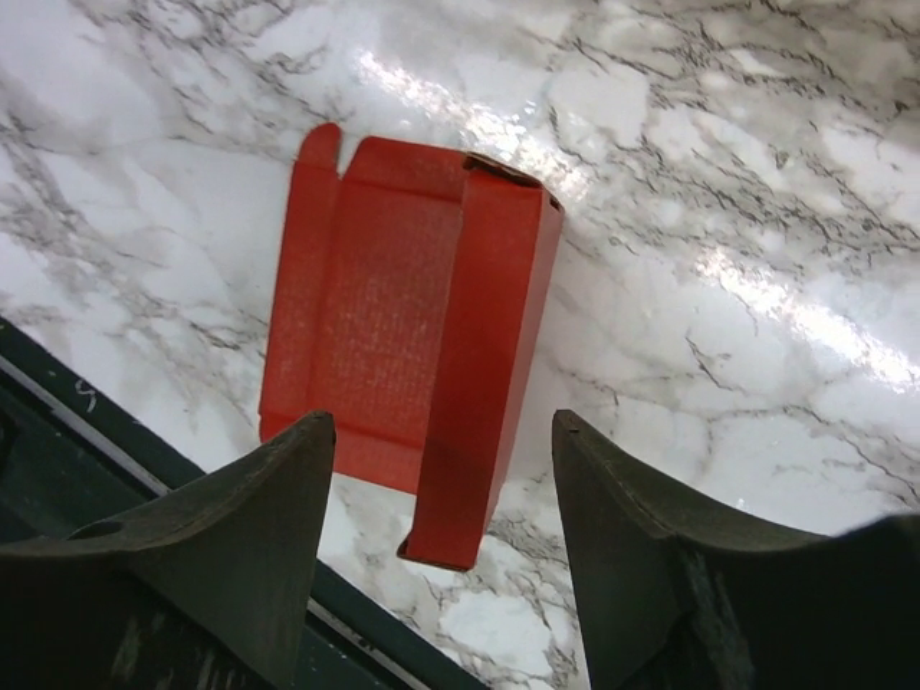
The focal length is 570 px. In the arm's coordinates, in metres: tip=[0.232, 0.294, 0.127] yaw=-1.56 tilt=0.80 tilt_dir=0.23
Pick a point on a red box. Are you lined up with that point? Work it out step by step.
Red box: at (417, 259)
Going straight down, the gripper lands at: (463, 404)
Gap right in the picture: about -0.039 m
Gap up in the picture: about 0.050 m
Picture right, in the arm's axes = (cos(yaw), sin(yaw)) = (cos(-1.56), sin(-1.56)) = (0.011, -1.000)
Picture up, in the arm's axes = (-sin(yaw), cos(yaw)) = (1.000, 0.011)
Move = gap right * picture right + gap up * picture up = -0.039 * (0.011, -1.000) + 0.050 * (1.000, 0.011) = (0.050, 0.040) m
Goal = tip + move = (0.232, 0.294) + (0.050, 0.040) = (0.282, 0.334) m
Length of the move = sqrt(0.050^2 + 0.040^2) = 0.064 m
Lined up (within 0.02 m)? 0.064 >= 0.02, so no
